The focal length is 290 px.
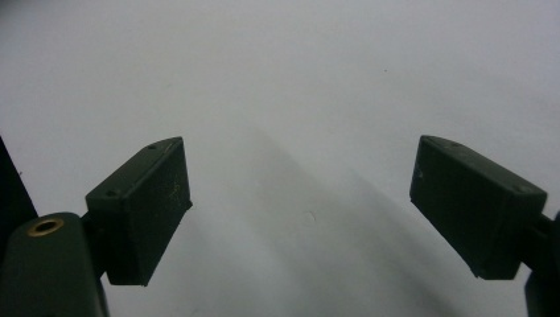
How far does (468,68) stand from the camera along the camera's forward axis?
14.1 centimetres

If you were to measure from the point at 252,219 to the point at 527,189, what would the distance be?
3.88 inches

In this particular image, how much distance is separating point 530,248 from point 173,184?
96mm

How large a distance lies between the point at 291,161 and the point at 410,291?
7.3 cm

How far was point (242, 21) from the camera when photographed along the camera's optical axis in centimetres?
19.4

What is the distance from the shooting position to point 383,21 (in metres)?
0.166

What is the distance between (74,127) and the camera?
184 millimetres

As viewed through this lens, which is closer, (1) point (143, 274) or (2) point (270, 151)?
(1) point (143, 274)

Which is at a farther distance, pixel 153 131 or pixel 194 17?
pixel 194 17

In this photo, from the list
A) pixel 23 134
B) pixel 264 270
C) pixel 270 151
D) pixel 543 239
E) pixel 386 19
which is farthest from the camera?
pixel 23 134

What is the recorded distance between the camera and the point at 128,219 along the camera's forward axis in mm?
69

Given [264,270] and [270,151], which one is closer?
[264,270]

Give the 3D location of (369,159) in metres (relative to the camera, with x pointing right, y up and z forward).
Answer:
(0.042, 0.000, 0.133)

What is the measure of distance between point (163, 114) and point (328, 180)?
108 mm

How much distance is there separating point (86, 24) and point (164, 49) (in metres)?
0.093

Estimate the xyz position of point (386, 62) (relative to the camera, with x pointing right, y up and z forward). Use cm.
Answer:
(5.8, 5.2, 15.4)

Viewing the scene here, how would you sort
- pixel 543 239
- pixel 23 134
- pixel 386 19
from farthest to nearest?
pixel 23 134
pixel 386 19
pixel 543 239

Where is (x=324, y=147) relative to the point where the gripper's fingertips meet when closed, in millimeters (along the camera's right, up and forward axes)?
(13, 14, 28)

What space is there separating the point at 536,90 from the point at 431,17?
6.5cm

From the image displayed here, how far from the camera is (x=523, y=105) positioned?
0.416ft

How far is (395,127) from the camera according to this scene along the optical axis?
13.6 centimetres

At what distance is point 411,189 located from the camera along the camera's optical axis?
0.336 ft

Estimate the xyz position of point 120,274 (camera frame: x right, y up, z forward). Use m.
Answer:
(-0.041, -0.029, 0.073)

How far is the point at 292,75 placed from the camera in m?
0.164

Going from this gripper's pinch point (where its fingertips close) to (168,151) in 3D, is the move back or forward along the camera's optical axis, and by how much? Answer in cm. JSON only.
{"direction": "back", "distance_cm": 2.2}

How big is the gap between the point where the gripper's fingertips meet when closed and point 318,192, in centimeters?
2.2

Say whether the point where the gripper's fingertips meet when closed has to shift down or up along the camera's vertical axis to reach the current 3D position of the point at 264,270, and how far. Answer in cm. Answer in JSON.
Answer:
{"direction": "down", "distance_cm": 3.9}
